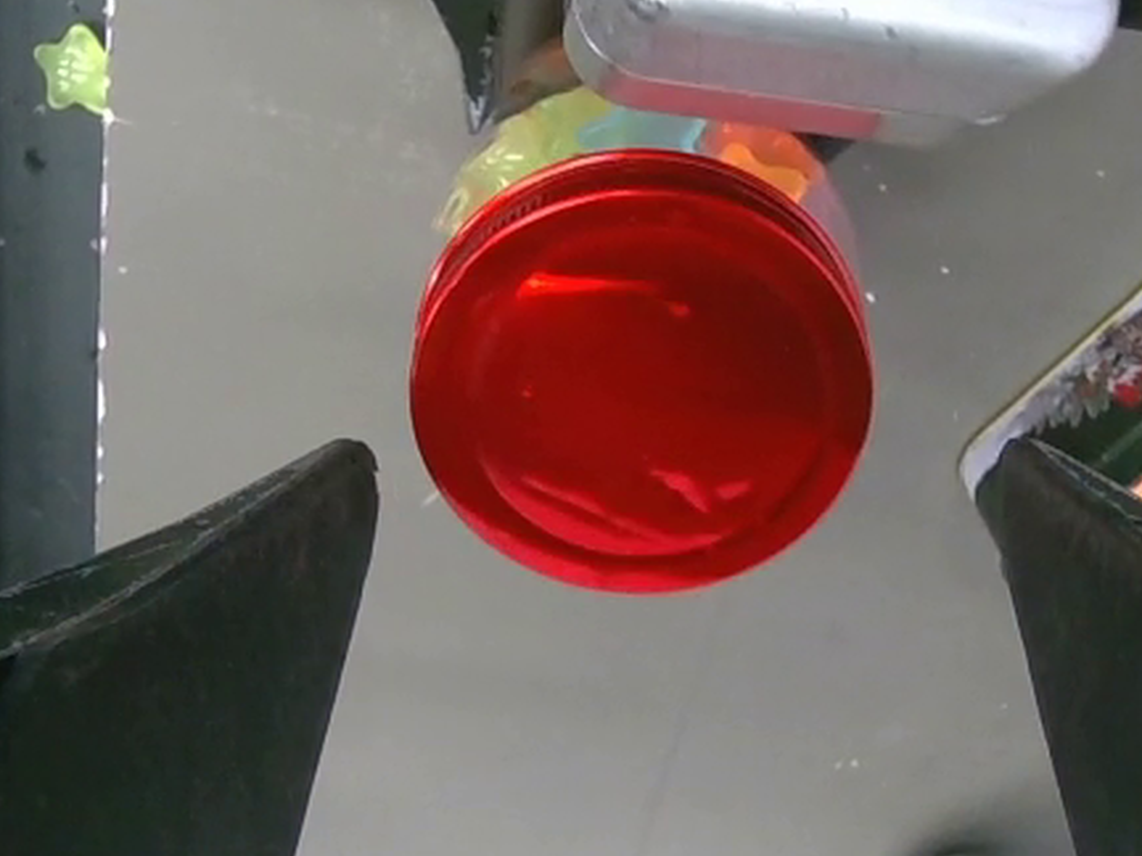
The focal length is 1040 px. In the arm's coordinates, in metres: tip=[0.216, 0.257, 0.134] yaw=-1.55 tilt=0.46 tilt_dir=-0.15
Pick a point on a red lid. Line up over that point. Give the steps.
Red lid: pixel (643, 389)
Going straight down, the gripper lands at: (684, 471)
Error right in the image ≈ -0.006 m
Error up in the image ≈ 0.016 m
Image right, in the arm's axes = (cos(yaw), sin(yaw)) = (cos(-1.55), sin(-1.55)) = (0.021, -1.000)
Image up, in the arm's axes = (-sin(yaw), cos(yaw)) = (1.000, 0.021)
Move = error right × image right + error up × image up = -0.006 × (0.021, -1.000) + 0.016 × (1.000, 0.021) = (0.016, 0.006) m
Goal = tip + move = (0.216, 0.257) + (0.016, 0.006) = (0.232, 0.263) m
Length of the move = √(0.016² + 0.006²) = 0.017 m
Lined up to begin with (within 0.02 m)? 0.017 < 0.02, so yes
